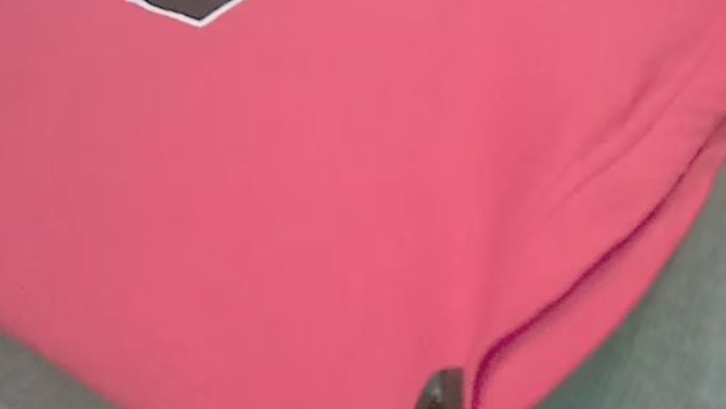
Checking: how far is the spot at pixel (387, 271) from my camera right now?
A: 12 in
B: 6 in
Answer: B
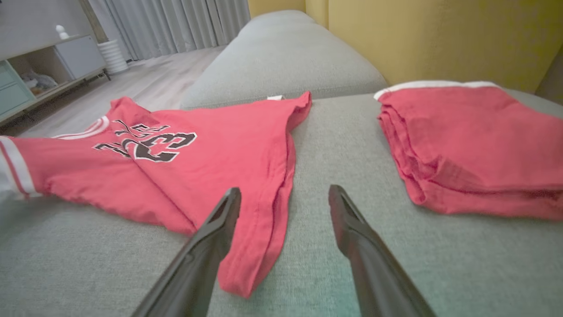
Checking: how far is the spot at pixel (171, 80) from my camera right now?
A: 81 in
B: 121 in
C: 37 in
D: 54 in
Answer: A
